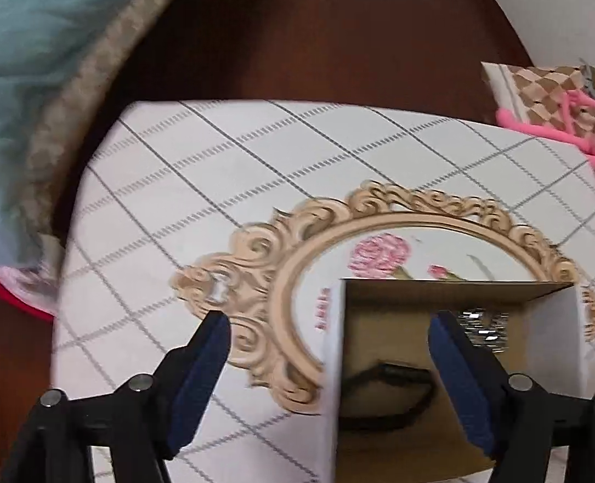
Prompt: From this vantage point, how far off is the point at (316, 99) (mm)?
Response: 884 millimetres

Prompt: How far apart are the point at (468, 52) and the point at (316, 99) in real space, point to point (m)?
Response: 0.656 metres

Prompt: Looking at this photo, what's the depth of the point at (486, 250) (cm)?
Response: 25.8 centimetres

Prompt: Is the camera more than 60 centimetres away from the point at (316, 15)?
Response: yep

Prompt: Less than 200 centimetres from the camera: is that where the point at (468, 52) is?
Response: yep

